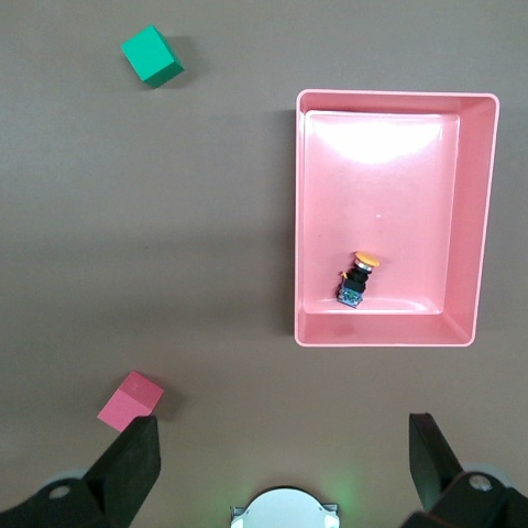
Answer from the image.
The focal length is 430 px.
If image x increased to the left instead, would the x of the red cube at x=131, y=402 minus the x of the button at x=356, y=278 be positive or negative? Format: JSON
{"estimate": "positive"}
If this photo were flipped vertically, which side of the red cube at x=131, y=402 would the button at x=356, y=278 appear on, left or right? Format: JSON
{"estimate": "right"}
If someone viewed this photo upside down, would the red cube at x=131, y=402 look lower than the button at x=356, y=278 to them? Format: JSON
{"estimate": "no"}
